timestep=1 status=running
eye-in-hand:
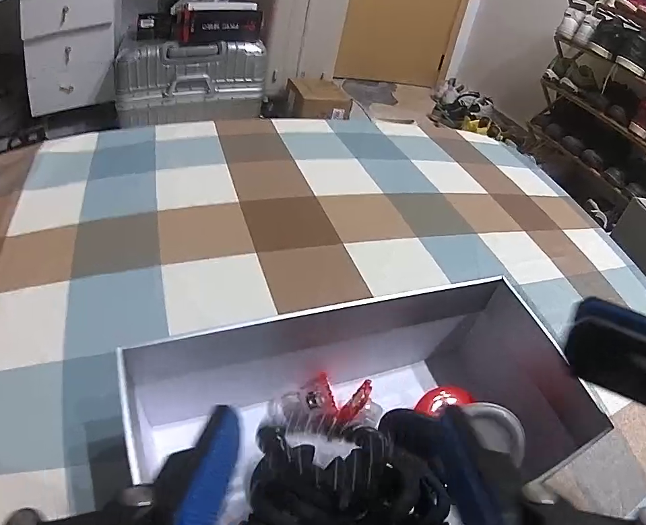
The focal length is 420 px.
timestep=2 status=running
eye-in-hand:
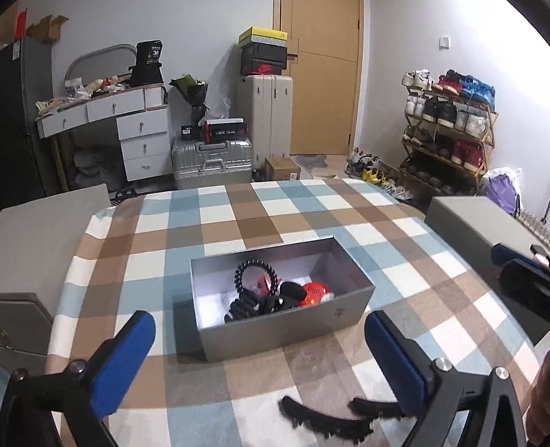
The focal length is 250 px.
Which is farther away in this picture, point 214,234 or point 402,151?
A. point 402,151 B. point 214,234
A
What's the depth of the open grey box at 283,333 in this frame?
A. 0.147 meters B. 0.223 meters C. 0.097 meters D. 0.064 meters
B
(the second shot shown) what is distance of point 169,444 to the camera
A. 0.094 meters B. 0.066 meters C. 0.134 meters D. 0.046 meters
C
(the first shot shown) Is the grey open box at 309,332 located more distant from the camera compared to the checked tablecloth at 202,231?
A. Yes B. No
B
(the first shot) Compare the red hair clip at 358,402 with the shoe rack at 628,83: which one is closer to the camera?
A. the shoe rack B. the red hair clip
B
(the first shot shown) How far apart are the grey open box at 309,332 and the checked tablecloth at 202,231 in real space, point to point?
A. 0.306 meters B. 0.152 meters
B
